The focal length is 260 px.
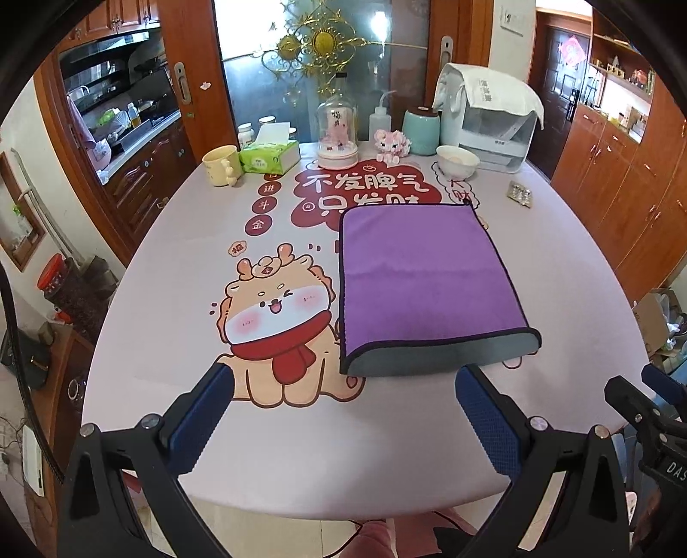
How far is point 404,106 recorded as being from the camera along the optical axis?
2.164 feet

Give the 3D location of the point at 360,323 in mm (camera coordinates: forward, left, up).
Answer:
(358, -26, -44)

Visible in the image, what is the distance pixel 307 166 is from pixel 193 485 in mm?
710

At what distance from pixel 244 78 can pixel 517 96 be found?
77.9cm

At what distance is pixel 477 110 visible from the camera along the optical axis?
490 millimetres

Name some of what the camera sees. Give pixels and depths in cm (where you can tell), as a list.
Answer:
- glass dome [337,133]
- white appliance [490,125]: 52.0 cm
- bowl [457,161]: 57.5 cm
- yellow mug [221,165]: 54.0 cm
- table [180,266]: 43.9 cm
- purple towel [423,275]: 40.4 cm

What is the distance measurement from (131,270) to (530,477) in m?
0.656

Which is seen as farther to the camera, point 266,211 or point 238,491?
point 266,211

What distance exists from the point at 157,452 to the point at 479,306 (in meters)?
0.413

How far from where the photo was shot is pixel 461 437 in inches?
10.33

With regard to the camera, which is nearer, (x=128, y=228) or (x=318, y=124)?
(x=318, y=124)

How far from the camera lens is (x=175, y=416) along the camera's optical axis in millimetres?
68

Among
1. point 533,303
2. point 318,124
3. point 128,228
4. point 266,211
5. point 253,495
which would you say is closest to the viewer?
point 253,495

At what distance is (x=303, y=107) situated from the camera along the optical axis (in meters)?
0.678

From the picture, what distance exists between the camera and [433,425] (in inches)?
10.85

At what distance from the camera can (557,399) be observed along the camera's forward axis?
0.269 metres

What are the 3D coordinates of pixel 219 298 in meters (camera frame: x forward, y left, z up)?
(0.393, 0.197, -0.013)

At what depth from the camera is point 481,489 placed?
217mm
